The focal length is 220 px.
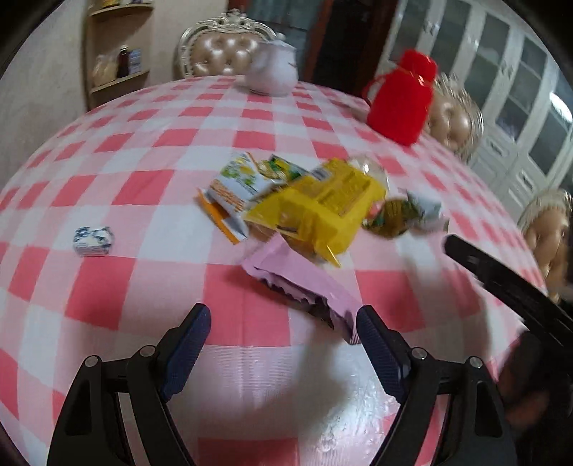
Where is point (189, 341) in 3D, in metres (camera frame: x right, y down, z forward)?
(-0.041, 0.042, 0.084)

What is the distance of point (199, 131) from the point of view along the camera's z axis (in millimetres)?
280

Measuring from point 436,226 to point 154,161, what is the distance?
13.44 inches

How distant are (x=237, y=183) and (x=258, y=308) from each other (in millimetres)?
97

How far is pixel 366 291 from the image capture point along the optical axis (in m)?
0.16

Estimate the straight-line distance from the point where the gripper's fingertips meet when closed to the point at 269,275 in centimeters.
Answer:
2.0

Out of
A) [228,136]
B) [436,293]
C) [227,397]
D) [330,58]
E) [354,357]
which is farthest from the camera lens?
[330,58]

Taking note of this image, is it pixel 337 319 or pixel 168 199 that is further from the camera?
pixel 168 199

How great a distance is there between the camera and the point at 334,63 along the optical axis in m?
1.74

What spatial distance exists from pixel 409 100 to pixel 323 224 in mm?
453

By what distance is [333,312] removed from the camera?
0.13 m

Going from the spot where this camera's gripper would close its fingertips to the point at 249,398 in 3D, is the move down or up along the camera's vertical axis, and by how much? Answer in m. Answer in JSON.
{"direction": "down", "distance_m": 0.052}

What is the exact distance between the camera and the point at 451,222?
262 mm

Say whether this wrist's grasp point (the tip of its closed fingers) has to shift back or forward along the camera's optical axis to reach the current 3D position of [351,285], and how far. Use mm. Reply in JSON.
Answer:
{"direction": "forward", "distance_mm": 32}

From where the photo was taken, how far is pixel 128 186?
0.19m

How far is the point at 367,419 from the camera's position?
10.0cm

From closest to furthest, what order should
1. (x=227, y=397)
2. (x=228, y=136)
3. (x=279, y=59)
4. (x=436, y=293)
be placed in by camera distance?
(x=227, y=397), (x=436, y=293), (x=228, y=136), (x=279, y=59)

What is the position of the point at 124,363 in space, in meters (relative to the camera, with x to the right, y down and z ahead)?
(-0.063, 0.047, 0.062)

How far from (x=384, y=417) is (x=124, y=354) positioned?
17.2 centimetres

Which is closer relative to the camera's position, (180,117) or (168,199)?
(168,199)

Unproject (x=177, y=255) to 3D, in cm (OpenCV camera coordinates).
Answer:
(-7.9, 0.7, 15.2)

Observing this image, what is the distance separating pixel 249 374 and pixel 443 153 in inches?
31.81

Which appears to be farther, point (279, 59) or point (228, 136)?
point (279, 59)

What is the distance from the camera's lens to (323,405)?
0.10 metres

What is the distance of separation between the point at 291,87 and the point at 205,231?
1.583 ft

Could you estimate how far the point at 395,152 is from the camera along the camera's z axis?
1.266 feet

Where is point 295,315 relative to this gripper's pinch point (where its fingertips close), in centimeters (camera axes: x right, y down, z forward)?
(0.8, 1.1, 1.0)
